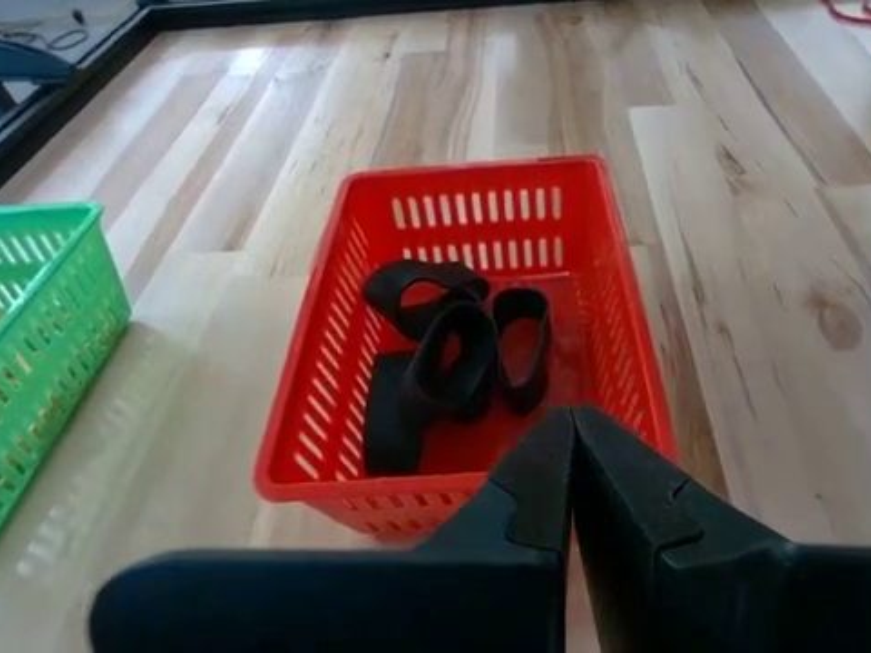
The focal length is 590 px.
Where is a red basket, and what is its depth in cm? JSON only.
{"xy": [583, 289], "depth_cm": 26.7}
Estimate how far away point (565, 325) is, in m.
0.260
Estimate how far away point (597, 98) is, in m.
0.402
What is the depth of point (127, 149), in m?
0.400
